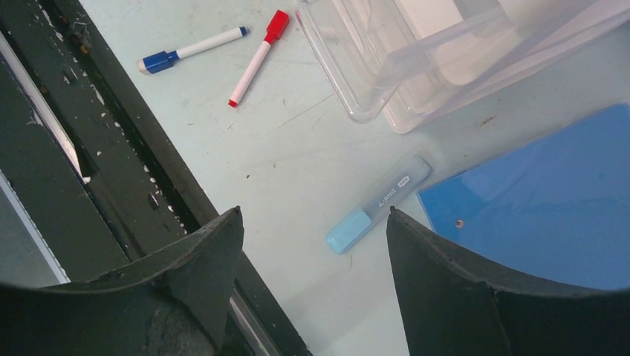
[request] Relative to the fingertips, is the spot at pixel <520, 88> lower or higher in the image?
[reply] higher
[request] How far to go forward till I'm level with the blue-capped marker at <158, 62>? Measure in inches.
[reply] 8 inches
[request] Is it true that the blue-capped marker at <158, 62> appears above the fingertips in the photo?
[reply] yes
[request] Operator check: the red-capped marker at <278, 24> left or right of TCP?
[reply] left
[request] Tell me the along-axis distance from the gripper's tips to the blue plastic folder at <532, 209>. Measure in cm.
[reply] 8 centimeters
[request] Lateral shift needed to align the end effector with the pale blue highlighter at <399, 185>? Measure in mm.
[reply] 77 millimeters right
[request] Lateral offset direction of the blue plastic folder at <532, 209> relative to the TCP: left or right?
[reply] right
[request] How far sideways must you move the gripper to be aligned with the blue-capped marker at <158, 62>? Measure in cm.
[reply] 15 centimeters left
